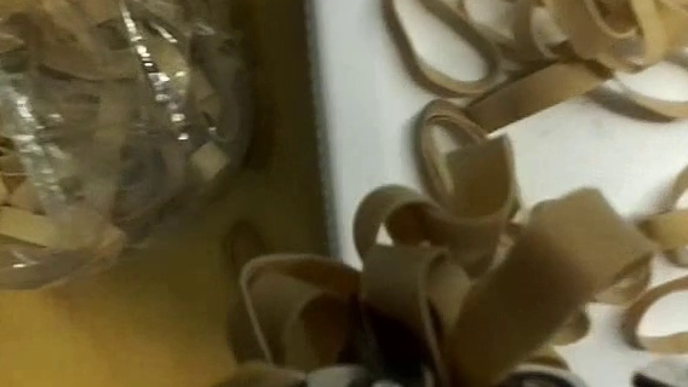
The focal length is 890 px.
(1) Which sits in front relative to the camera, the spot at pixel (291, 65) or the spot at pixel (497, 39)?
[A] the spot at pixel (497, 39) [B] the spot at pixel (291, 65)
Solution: A
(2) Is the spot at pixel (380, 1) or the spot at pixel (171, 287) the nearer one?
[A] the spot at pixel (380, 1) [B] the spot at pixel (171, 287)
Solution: A
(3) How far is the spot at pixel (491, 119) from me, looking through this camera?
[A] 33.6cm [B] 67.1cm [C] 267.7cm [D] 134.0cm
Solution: A
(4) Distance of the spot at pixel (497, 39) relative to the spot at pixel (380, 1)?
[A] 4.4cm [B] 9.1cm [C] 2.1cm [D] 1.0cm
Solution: A
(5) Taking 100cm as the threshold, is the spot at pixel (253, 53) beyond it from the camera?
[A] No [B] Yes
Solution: A
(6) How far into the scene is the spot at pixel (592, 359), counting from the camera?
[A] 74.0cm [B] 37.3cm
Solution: B
